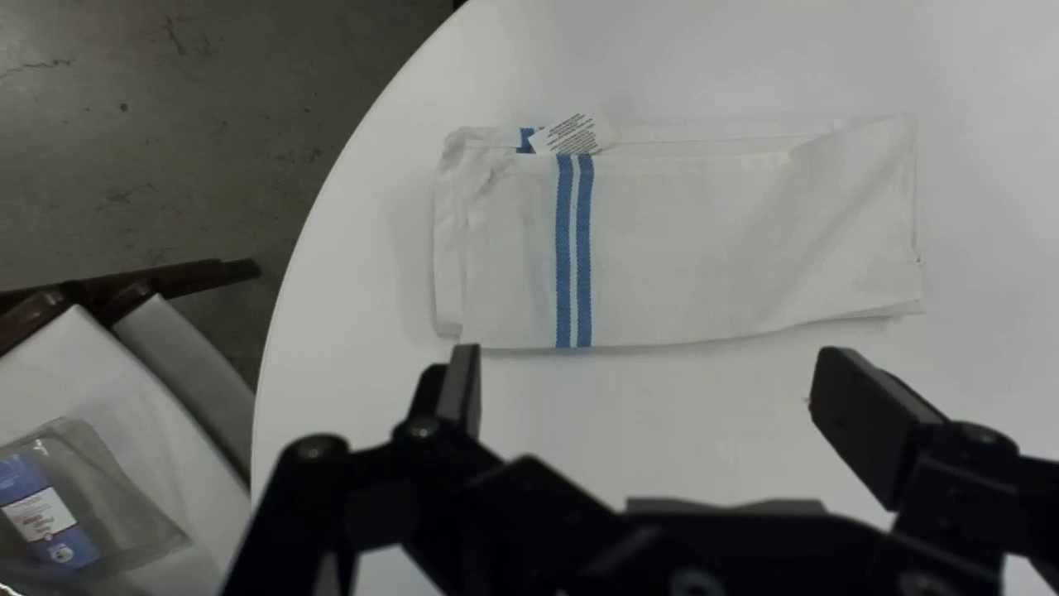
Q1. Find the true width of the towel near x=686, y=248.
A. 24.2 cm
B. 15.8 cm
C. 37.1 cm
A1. B. 15.8 cm

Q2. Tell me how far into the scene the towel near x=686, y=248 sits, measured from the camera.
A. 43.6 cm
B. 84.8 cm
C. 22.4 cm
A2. A. 43.6 cm

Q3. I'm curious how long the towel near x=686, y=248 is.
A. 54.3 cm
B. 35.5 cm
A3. B. 35.5 cm

